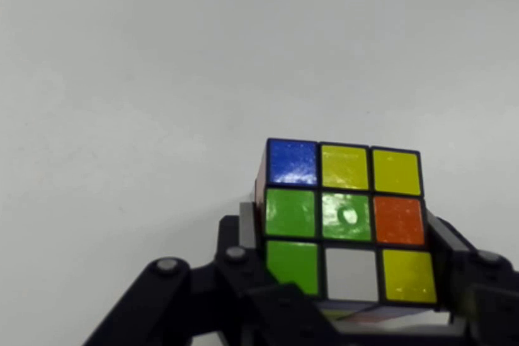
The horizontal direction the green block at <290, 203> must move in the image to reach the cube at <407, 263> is right.
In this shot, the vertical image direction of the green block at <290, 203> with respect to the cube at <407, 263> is up.
